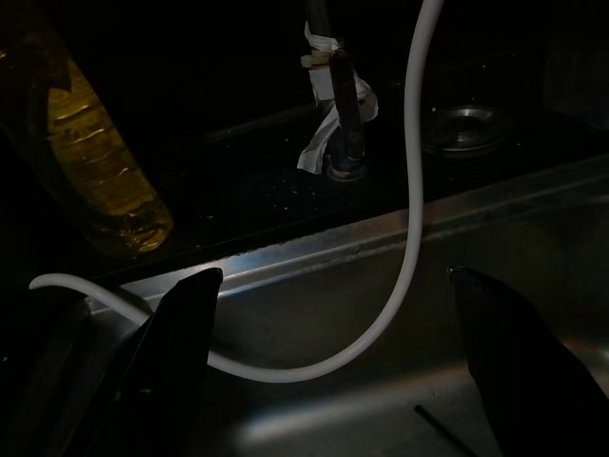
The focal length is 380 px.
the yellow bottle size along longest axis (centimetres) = 14.0
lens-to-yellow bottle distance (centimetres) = 33.7
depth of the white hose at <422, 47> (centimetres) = 22.2
